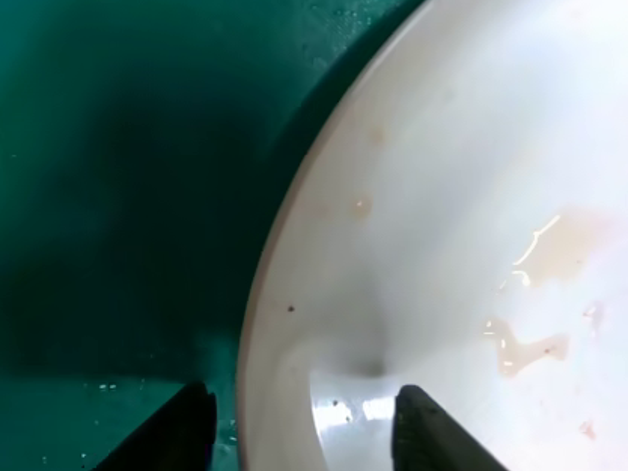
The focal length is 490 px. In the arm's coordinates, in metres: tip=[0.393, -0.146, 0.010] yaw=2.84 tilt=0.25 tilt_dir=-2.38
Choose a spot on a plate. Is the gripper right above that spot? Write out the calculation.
Plate: pixel (523, 258)
Spot straight below the gripper: (294, 384)
Gap right in the picture ≈ 0.050 m
Gap up in the picture ≈ 0.026 m
Picture right, in the arm's axes = (cos(yaw), sin(yaw)) = (cos(2.84), sin(2.84)) = (-0.955, 0.297)
Picture up, in the arm's axes = (-sin(yaw), cos(yaw)) = (-0.297, -0.955)
Move = gap right × picture right + gap up × picture up = 0.050 × (-0.955, 0.297) + 0.026 × (-0.297, -0.955) = (-0.055, -0.010) m
New position = tip + move = (0.393, -0.146) + (-0.055, -0.010) = (0.338, -0.156) m
Distance to move = √((-0.055)² + (-0.010)²) = 0.056 m
Lined up (within 0.02 m)? 0.056 ≥ 0.02, so no
